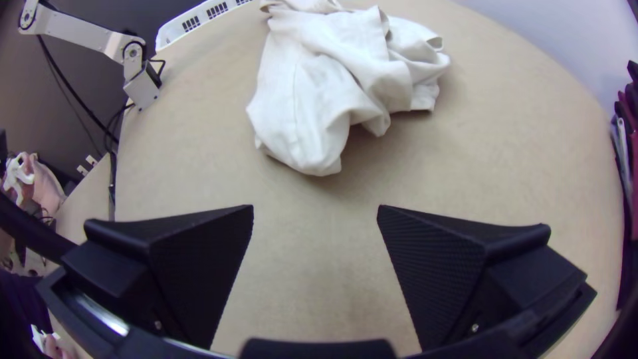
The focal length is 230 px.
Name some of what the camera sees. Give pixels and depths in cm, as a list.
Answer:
- rumpled shirt (312, 86): 17.7 cm

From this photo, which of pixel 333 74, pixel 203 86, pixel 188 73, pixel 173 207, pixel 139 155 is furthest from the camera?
pixel 188 73

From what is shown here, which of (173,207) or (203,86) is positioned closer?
(173,207)

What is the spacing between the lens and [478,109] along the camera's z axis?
7.97 inches

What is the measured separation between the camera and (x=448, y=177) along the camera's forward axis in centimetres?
17.0

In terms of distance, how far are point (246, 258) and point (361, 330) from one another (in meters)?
0.102

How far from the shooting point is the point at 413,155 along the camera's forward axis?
0.615 ft

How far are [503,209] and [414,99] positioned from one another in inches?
5.32

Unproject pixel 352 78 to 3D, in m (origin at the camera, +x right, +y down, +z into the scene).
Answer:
(0.025, -0.057, 0.168)

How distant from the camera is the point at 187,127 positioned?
0.868 feet

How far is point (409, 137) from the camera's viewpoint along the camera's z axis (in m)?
0.198

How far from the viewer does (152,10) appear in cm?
87.4

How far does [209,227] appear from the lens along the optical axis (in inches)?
2.61

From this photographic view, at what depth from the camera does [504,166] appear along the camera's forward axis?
6.35 inches

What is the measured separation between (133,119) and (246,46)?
255 millimetres

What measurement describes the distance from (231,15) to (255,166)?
52.9 cm

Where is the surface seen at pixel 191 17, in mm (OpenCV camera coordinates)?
(-575, -604, 771)

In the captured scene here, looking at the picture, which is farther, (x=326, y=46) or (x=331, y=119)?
(x=326, y=46)
